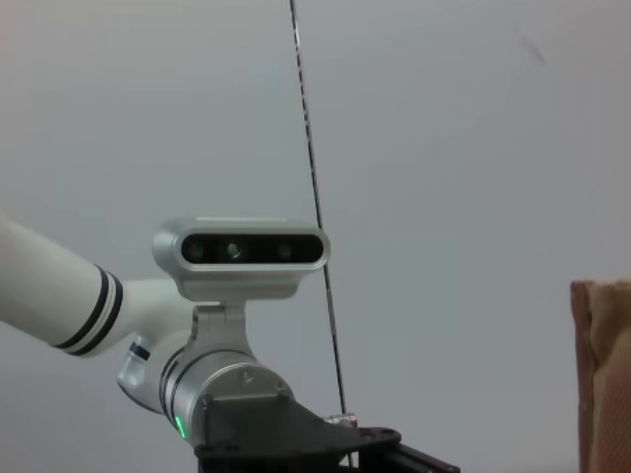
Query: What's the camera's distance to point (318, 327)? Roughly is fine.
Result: 86 cm
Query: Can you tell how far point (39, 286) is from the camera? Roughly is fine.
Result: 47 cm
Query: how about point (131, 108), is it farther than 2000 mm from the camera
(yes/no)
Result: No
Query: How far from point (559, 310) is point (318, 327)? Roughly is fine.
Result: 25 cm
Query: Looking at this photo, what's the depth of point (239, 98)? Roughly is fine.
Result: 85 cm
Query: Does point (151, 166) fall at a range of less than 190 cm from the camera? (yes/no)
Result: Yes
